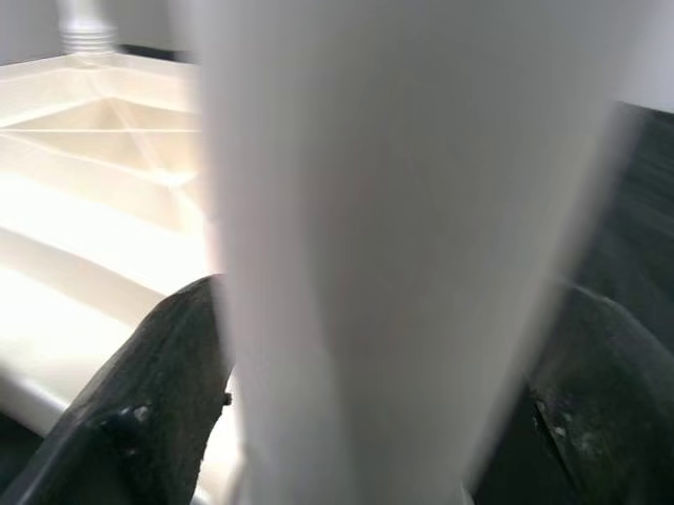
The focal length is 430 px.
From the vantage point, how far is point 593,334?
0.225ft

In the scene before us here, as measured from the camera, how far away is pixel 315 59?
0.08 metres

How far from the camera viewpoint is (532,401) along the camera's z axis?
0.08 m

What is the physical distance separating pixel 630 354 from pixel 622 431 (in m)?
0.01

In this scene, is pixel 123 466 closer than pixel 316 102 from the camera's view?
Yes

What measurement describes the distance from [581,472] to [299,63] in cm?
8.8

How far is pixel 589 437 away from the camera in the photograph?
0.07 meters

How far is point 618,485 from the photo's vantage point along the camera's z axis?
0.06 m

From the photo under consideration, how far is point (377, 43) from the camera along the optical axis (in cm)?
7.3

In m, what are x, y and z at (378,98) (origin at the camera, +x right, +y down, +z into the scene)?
(0.007, -0.026, 0.073)

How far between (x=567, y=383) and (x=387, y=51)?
6.5 centimetres

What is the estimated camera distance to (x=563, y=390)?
0.07 meters

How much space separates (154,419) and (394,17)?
0.07 meters

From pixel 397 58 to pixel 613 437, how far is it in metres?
0.07

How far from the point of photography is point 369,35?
2.91 inches

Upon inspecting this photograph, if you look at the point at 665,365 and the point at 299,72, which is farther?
the point at 299,72

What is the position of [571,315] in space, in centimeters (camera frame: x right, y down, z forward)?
(3.9, 1.1, 7.1)

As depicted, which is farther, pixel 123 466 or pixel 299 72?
pixel 299 72

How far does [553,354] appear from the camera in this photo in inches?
2.94

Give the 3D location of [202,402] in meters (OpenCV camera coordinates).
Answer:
(-0.024, 0.028, 0.076)
